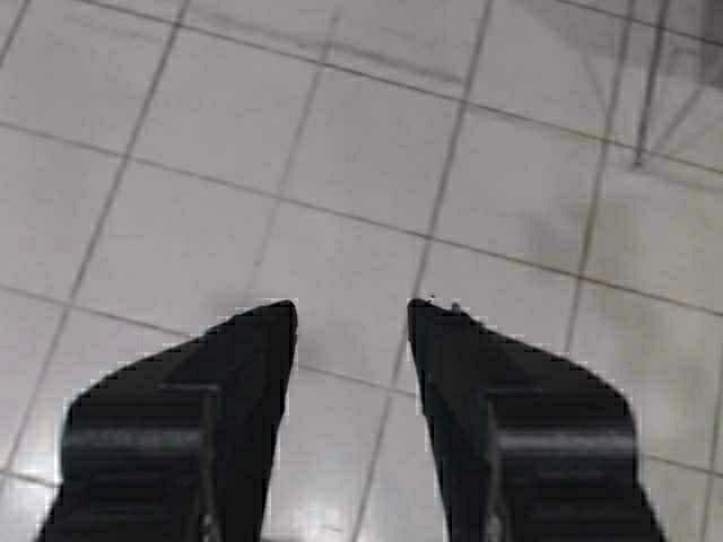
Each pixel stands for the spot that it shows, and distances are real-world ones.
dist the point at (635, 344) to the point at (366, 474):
53 cm.
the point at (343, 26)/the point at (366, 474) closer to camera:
The point at (366, 474).
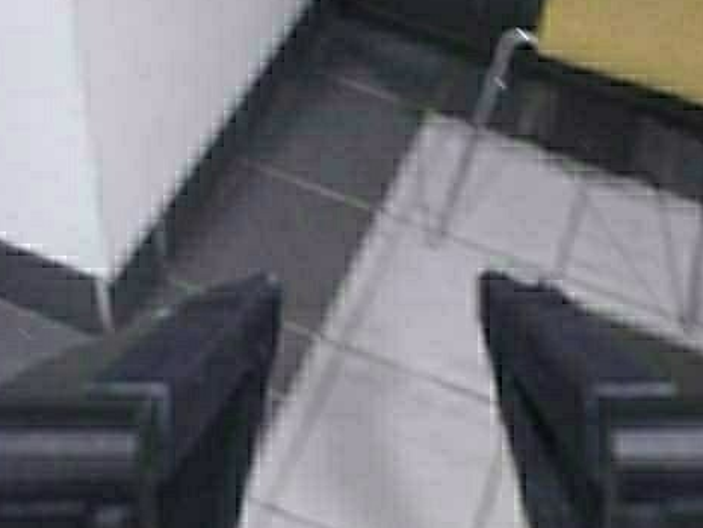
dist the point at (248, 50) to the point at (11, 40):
54 cm.
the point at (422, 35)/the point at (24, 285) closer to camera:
The point at (24, 285).
